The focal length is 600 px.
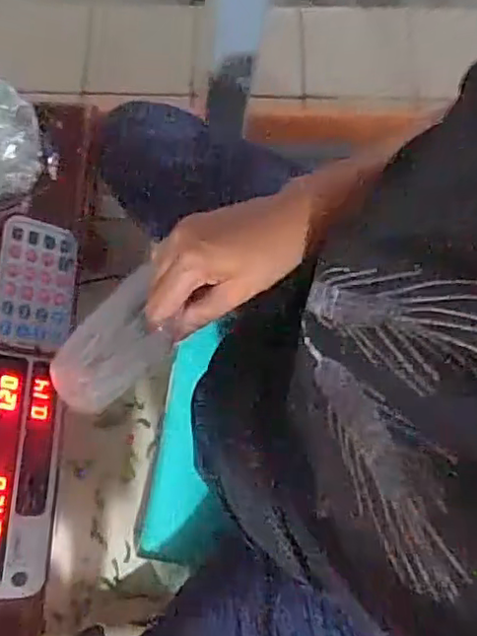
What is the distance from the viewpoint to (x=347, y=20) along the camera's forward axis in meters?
1.00

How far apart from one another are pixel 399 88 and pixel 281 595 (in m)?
0.90

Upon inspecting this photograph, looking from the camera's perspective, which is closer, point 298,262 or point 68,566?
point 298,262

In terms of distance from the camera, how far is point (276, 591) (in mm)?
501

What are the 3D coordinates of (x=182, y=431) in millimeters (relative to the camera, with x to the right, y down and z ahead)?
(-58, 108, 601)

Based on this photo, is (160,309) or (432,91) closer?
(160,309)

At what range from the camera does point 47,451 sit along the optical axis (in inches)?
21.92

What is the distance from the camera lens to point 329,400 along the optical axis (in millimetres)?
307

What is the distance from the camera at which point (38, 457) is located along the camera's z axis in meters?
0.55

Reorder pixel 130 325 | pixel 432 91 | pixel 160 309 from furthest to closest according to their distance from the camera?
pixel 432 91, pixel 130 325, pixel 160 309

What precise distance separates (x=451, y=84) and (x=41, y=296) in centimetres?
86.8

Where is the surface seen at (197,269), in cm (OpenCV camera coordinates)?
(-2.8, -3.3, 39.0)

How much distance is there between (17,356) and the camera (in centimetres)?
54.6

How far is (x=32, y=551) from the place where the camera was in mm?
530

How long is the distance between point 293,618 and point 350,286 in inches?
12.27

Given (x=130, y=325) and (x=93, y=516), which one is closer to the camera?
(x=130, y=325)

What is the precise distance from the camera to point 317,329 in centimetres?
32.4

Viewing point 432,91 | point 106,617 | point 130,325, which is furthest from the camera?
point 432,91

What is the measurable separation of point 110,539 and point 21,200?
60.3 cm

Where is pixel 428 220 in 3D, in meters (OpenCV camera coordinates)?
(0.106, -0.058, 0.361)

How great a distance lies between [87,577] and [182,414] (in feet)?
1.62

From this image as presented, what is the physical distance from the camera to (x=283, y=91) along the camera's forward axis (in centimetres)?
108.6

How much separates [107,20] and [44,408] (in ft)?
3.88
